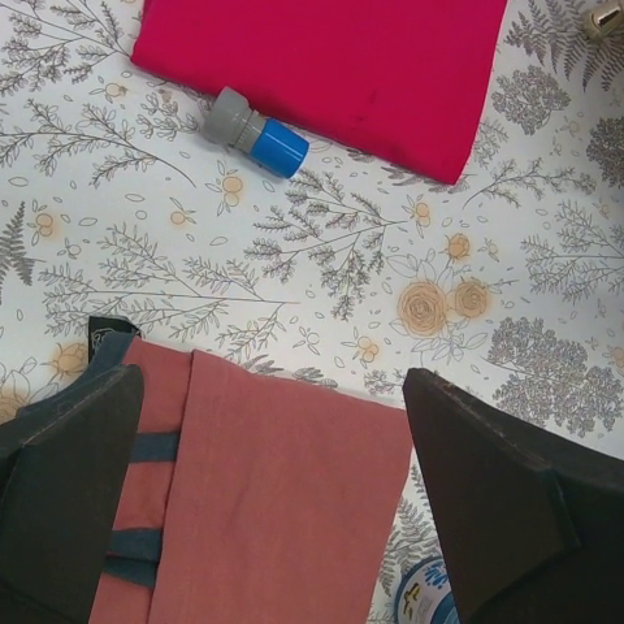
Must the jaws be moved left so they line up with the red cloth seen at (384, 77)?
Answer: No
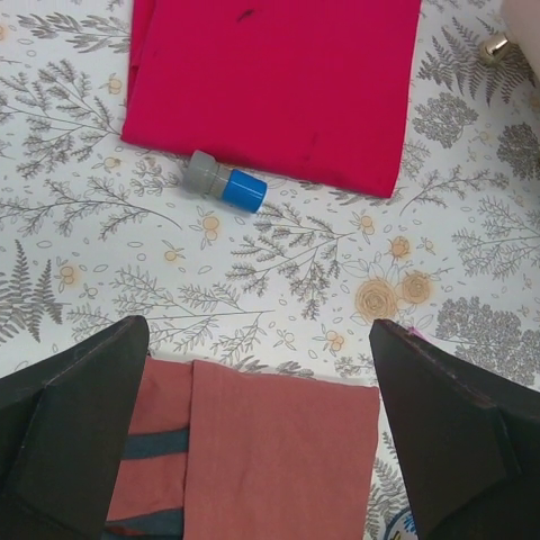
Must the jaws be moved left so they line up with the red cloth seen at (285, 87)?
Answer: No
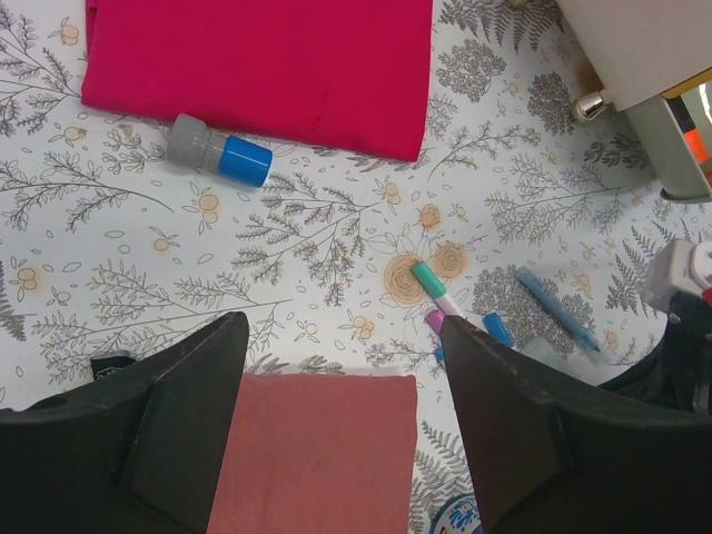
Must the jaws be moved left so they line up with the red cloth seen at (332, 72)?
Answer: Yes
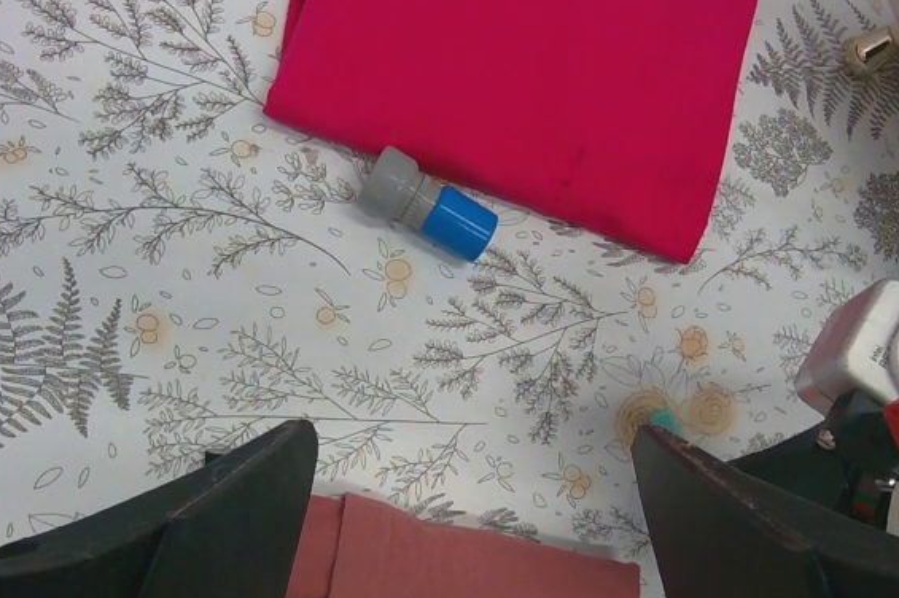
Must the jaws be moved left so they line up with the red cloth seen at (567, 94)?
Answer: No
